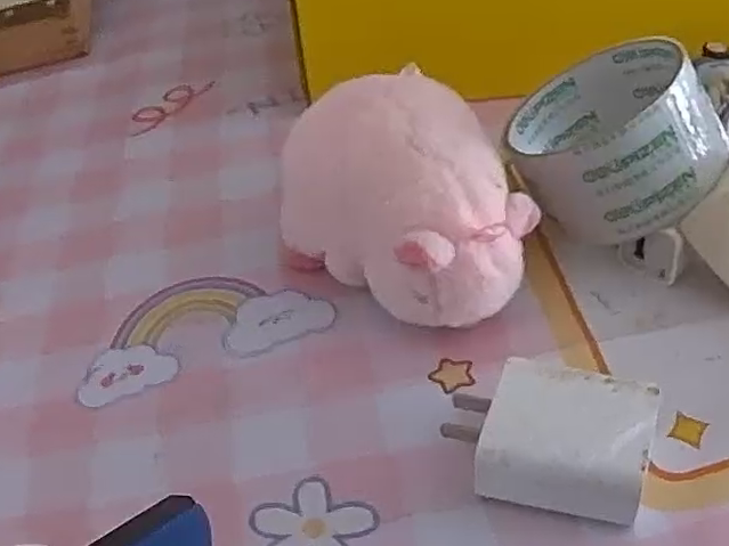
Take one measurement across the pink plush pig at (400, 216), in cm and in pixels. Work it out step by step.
Real span ≈ 7.8 cm
Edges: (362, 287), (464, 99)
Apparent span = √((464 - 362)² + (287 - 99)²) = 214 px
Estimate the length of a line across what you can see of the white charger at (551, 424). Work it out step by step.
Real span ≈ 4.6 cm
Edges: (533, 509), (564, 364)
Apparent span = √((564 - 533)² + (509 - 364)²) = 148 px
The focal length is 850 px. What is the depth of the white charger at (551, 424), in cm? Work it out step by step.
Distance from the camera = focal length · real span / apparent span = 850 · 4.6 / 148 = 26.4 cm
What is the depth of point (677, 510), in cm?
25.9
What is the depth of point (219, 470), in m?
0.27
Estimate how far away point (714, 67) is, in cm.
38.7
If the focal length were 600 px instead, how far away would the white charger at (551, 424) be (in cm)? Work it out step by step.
Distance from the camera = focal length · real span / apparent span = 600 · 4.6 / 148 = 18.6 cm
